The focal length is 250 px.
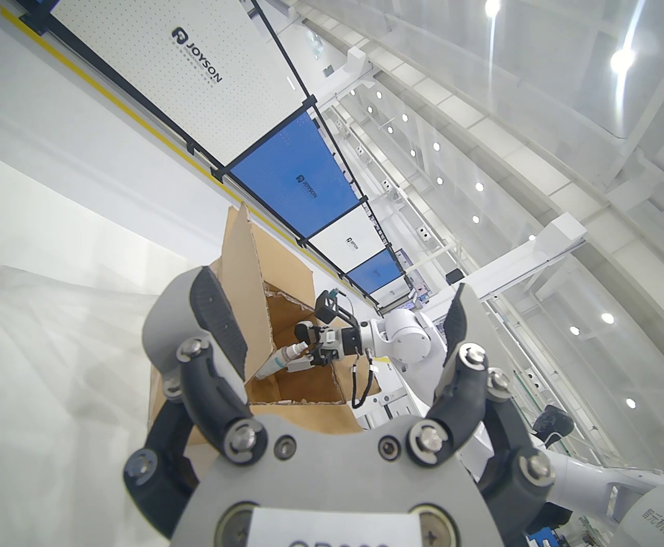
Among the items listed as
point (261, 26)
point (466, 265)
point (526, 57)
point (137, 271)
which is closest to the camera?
point (137, 271)

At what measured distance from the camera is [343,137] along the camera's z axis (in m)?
7.267

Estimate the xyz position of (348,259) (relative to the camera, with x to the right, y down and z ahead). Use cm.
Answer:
(18.4, -25.8, 435.3)

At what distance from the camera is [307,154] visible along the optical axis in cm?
259.1

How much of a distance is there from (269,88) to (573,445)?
9210mm

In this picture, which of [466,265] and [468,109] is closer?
[468,109]

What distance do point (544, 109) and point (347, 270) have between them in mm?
4399

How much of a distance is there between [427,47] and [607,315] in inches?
273.53

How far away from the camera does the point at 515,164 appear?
4.780 metres

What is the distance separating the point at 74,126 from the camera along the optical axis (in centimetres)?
118.5

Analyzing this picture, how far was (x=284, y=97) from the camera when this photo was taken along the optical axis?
207.5cm

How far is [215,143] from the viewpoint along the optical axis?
2.184 metres

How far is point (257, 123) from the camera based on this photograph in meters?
2.171

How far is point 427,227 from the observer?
22.846 feet

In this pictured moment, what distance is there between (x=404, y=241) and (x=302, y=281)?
6.810 metres

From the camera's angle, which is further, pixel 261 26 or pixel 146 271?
pixel 261 26

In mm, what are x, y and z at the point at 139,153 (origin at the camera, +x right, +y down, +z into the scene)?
(-1315, -803, 1558)

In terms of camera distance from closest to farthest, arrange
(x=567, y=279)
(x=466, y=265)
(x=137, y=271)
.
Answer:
(x=137, y=271)
(x=567, y=279)
(x=466, y=265)

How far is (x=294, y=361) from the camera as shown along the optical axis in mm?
514

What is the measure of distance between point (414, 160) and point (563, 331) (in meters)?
6.062

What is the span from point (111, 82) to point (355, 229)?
2.956m

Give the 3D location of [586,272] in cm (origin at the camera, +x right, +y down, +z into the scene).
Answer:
(487.2, -4.3, 456.1)

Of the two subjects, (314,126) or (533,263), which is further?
(533,263)
